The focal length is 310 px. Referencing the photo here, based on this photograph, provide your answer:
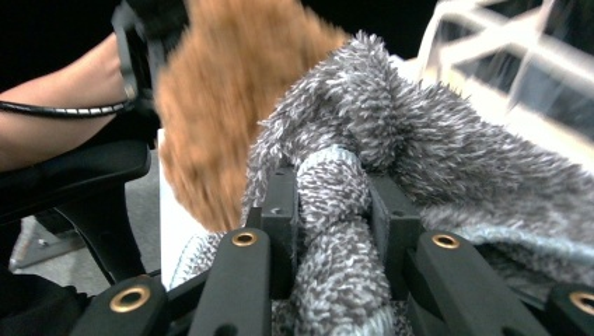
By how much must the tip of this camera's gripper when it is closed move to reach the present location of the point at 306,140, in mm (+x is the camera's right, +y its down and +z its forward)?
(-6, -16, -8)

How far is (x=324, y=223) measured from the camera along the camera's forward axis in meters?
0.081

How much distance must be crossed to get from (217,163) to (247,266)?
108 millimetres

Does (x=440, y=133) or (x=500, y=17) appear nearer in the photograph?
(x=440, y=133)

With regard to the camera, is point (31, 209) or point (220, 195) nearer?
point (220, 195)

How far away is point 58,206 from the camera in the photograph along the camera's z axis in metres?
0.459

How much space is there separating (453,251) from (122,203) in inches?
21.98

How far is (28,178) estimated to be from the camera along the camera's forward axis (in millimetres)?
422

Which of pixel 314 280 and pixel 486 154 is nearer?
pixel 314 280

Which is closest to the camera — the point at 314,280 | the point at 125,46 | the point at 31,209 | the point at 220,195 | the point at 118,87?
the point at 314,280

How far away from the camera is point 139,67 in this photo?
0.683ft

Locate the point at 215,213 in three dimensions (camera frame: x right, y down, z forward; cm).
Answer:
(-4.5, 2.5, 16.9)

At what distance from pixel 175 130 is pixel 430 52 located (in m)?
0.258

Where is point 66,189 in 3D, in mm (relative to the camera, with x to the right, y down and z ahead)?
(-323, 31, 424)

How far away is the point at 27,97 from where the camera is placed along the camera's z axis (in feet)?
1.063

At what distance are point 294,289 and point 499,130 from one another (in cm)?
8.3

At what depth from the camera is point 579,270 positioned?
86 millimetres

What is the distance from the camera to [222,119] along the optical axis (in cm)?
15.6

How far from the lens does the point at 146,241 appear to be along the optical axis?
3.986ft

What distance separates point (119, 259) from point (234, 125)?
53.5 centimetres

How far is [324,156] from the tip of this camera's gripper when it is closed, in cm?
2.1

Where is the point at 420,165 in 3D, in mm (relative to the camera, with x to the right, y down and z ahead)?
(45, -1, 109)

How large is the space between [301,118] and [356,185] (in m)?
0.034

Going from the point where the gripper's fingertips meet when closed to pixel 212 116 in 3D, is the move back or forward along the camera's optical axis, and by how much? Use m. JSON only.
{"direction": "forward", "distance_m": 0.044}

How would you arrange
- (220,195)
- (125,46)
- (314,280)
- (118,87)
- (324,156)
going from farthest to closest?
(118,87), (125,46), (220,195), (324,156), (314,280)

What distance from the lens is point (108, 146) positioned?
1.576ft

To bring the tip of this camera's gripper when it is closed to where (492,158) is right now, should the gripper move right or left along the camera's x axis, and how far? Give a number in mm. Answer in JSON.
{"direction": "right", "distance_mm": 55}
